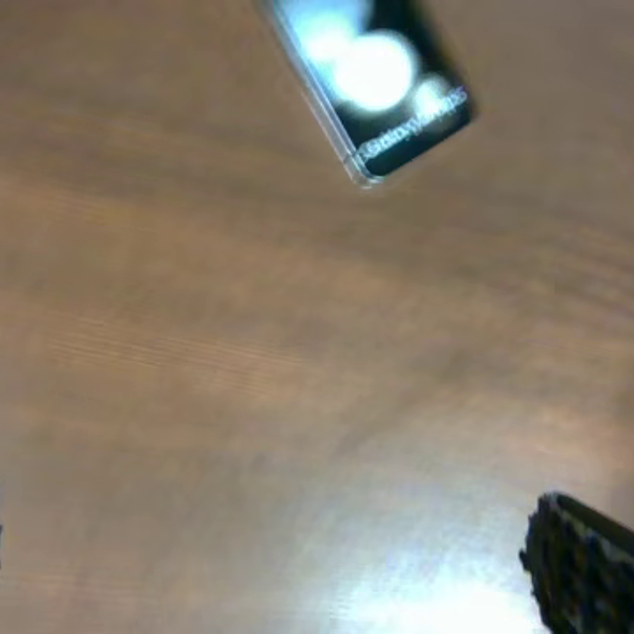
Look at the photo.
the phone @ <391, 99> depth along approach from the fingertips (inches) ... 8.6
L/R of the phone @ <391, 99> w.r.t. gripper ... right
the phone @ <391, 99> above/below tool axis (wrist cam) (inches; positive means down) ... -1.8
